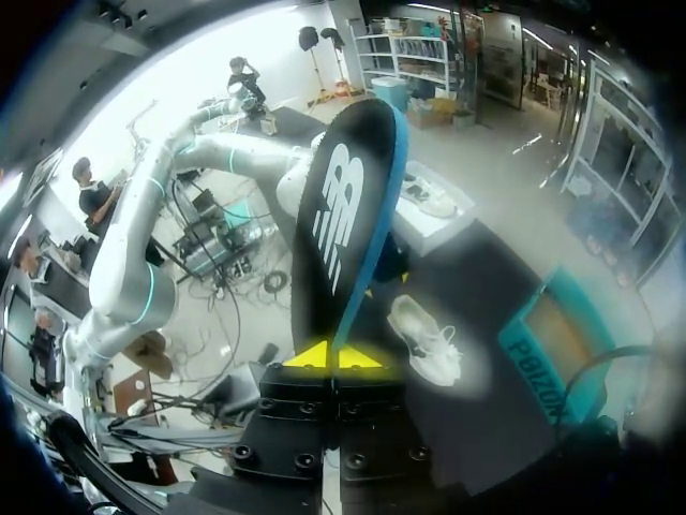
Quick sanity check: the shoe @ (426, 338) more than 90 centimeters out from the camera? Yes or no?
No
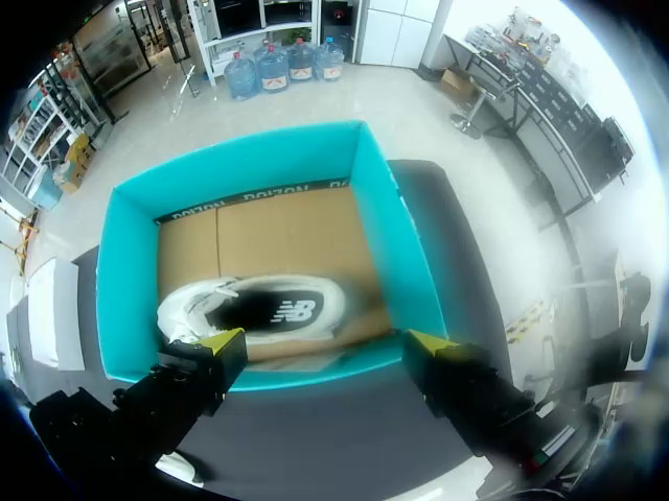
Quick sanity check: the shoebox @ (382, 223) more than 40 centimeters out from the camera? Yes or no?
No
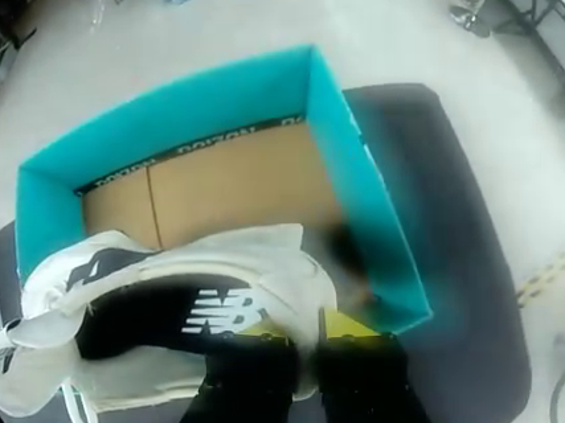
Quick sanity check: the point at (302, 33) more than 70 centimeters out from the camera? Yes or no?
Yes
